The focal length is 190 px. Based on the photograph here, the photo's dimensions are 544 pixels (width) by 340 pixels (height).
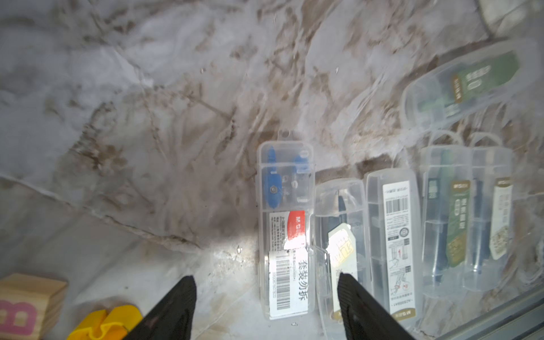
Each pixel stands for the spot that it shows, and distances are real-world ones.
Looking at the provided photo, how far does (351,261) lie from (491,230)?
5.68 inches

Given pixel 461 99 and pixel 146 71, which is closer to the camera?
pixel 146 71

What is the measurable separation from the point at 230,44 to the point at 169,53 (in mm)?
42

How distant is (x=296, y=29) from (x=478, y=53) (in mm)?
171

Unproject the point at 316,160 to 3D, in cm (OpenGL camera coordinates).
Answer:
(3.9, 1.3, -15.7)

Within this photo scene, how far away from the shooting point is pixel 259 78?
0.143 m

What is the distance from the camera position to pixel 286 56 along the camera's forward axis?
0.477 feet

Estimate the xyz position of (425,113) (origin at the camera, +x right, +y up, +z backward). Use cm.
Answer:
(14.0, 5.4, -17.1)

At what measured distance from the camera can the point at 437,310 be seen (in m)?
0.194

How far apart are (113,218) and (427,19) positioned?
291 mm

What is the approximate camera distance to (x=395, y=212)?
0.525 ft

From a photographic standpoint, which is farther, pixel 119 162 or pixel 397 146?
pixel 397 146

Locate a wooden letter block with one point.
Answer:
(26,303)

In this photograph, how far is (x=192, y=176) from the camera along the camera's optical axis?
139 mm

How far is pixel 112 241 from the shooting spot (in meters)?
0.133

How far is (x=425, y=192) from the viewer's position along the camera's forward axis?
17.6cm

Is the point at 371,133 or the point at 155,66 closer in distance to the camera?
the point at 155,66

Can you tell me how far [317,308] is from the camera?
0.557 ft
